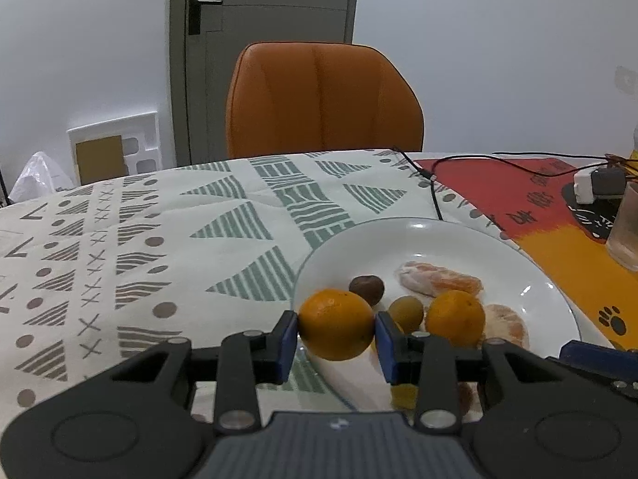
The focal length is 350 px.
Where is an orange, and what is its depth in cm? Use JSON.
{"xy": [335, 320], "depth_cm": 13.7}
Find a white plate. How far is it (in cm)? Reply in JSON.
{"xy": [376, 247], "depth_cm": 27.6}
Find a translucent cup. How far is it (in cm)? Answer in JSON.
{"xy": [632, 236], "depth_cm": 32.6}
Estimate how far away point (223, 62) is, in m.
1.35
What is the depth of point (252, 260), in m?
0.28
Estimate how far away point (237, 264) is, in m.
0.28
